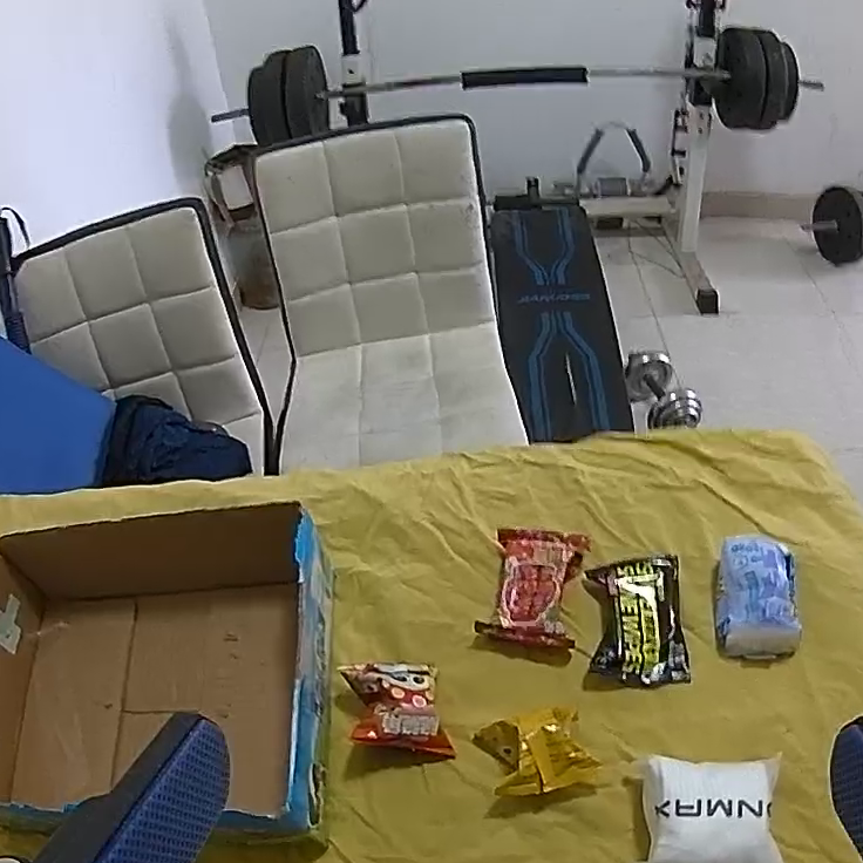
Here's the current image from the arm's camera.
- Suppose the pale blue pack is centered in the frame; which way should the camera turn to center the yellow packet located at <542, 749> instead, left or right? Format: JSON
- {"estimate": "left"}
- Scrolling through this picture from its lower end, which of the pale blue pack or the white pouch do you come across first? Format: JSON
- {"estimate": "the white pouch"}
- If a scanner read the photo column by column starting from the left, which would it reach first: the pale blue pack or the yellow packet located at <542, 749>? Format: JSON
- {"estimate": "the yellow packet"}
